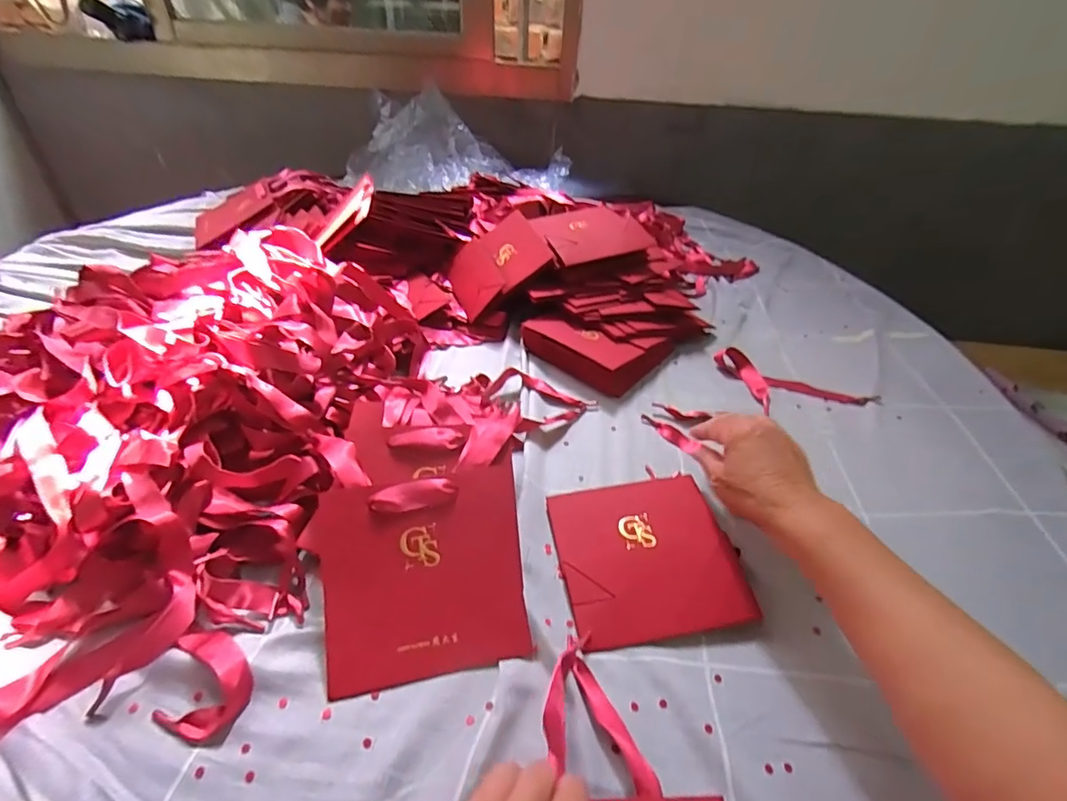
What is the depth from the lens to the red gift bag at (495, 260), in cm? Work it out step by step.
Opposite edges: (454, 295), (538, 232)
Actual span across the view ~ 14.7 cm
Apparent span = sqrt((538 - 454)**2 + (295 - 232)**2) = 105 px
Focal length ~ 520 px
Distance from the camera = focal length * actual span / apparent span = 520 * 14.7 / 105 = 72.8 cm
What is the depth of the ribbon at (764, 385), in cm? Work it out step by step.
Opposite edges: (714, 354), (865, 405)
Actual span across the view ~ 19.2 cm
Apparent span = sqrt((865 - 714)**2 + (405 - 354)**2) = 159 px
Distance from the camera = focal length * actual span / apparent span = 520 * 19.2 / 159 = 62.8 cm
